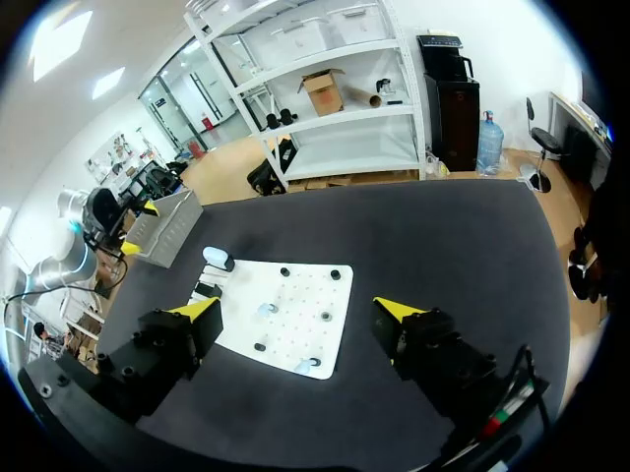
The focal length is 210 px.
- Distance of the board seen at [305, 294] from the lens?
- From the look of it, the board seen at [305, 294] is 285 millimeters from the camera.
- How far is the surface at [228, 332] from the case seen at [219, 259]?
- The case seen at [219, 259] lies at a distance from the surface at [228, 332] of about 128 millimeters.
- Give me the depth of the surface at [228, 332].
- The surface at [228, 332] appears at a camera distance of 283 millimeters.
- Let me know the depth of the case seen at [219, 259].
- The distance between the camera and the case seen at [219, 259] comes out to 340 millimeters.
